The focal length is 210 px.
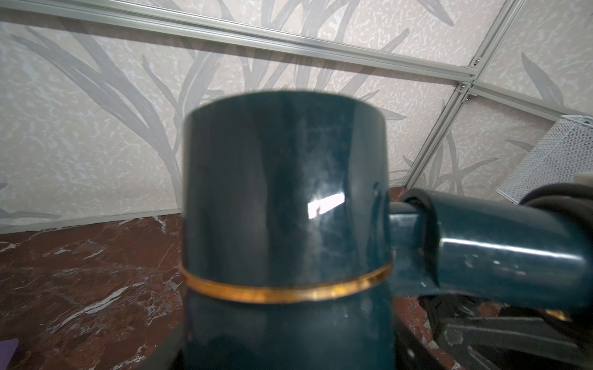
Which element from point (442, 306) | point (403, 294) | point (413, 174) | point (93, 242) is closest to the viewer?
point (403, 294)

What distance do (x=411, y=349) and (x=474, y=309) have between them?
0.309 ft

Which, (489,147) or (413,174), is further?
(413,174)

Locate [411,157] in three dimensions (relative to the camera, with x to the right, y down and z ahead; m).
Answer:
(0.434, -0.094, 0.776)

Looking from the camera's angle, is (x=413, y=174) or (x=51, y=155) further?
(x=413, y=174)

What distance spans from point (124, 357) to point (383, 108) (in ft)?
2.45

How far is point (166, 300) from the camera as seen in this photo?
379 mm

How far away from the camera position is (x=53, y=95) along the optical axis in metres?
0.35

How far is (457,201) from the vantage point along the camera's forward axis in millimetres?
65

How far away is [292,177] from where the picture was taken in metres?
0.05

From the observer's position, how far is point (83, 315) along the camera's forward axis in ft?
1.12

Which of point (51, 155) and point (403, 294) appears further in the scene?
point (51, 155)

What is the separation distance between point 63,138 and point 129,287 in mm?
291

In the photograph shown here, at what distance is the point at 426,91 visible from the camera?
2.030 feet

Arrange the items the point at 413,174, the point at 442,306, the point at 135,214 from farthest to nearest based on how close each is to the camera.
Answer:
1. the point at 413,174
2. the point at 135,214
3. the point at 442,306

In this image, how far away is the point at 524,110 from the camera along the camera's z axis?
50.5 centimetres

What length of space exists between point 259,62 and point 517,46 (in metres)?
0.66

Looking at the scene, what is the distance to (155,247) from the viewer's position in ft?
1.48

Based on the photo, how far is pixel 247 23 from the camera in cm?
38.6

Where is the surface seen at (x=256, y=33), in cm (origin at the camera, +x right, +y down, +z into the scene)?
(-6.9, -25.0, 36.6)

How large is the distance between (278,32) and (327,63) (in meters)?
0.14

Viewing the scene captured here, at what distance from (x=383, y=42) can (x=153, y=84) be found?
506 millimetres

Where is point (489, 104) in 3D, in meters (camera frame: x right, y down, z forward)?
(0.554, -0.214, 0.592)
